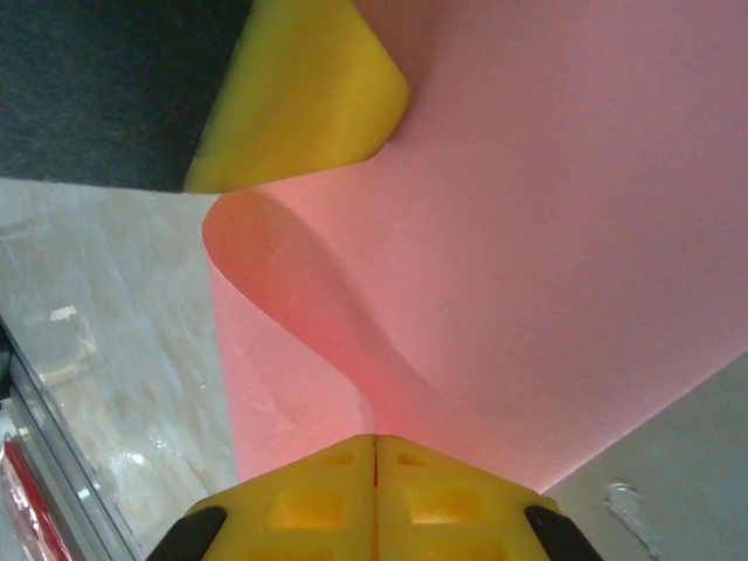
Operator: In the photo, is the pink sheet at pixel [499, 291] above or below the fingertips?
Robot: Above.
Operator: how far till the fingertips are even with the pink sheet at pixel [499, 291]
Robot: About 0.006 meters.
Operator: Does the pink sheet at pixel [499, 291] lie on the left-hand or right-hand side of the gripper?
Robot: Right.
